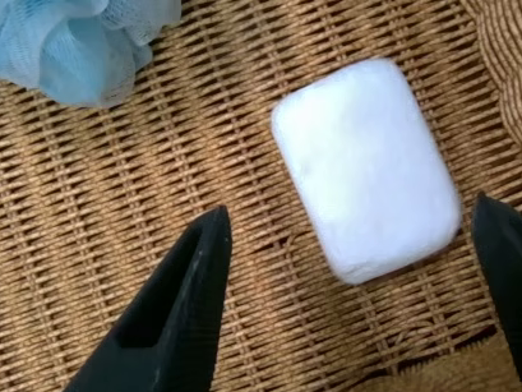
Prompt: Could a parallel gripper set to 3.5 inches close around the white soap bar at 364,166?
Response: Yes.

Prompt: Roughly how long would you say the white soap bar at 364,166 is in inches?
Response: ~3.2 inches.

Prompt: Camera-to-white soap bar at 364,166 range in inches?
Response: ~6.2 inches.

